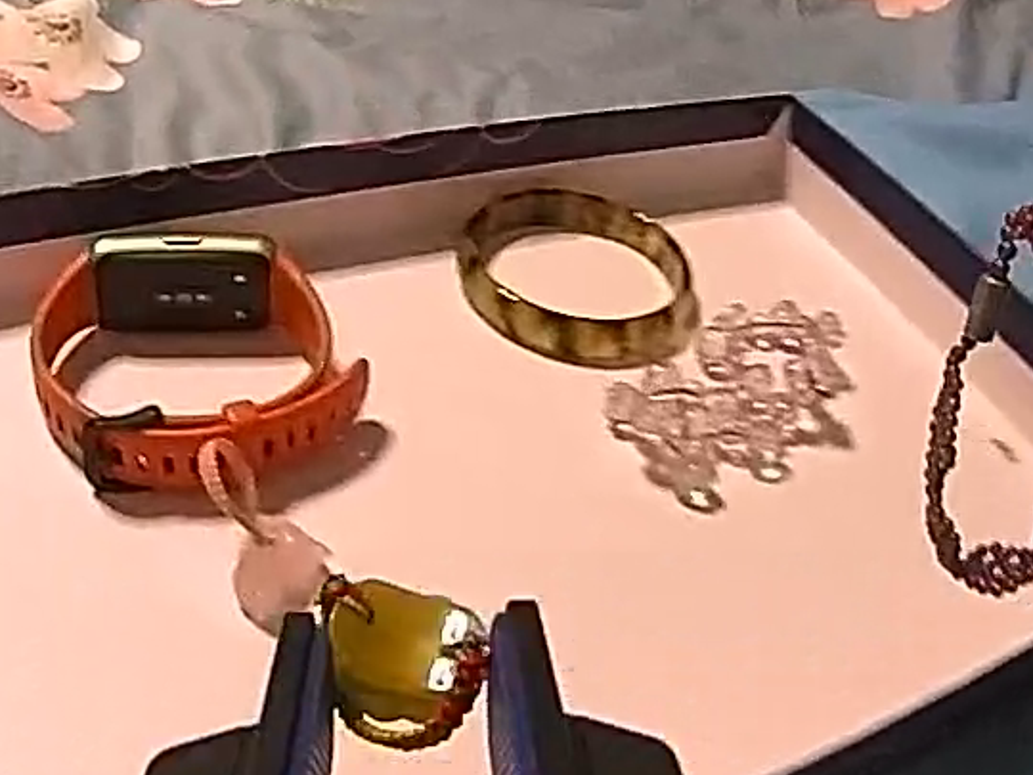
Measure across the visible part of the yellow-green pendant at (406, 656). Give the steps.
Actual span ≈ 1.8 cm
Endpoints: (402, 587), (412, 746)
Apparent span = sqrt((412 - 402)^2 + (746 - 587)^2) = 159 px
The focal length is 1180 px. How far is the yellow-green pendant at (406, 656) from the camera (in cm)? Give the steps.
Distance from the camera = focal length * actual span / apparent span = 1180 * 1.8 / 159 = 13.4 cm
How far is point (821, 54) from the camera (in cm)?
69.5
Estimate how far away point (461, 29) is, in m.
0.644
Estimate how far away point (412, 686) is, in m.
0.123
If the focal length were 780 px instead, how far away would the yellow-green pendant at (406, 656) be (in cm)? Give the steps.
Distance from the camera = focal length * actual span / apparent span = 780 * 1.8 / 159 = 8.8 cm
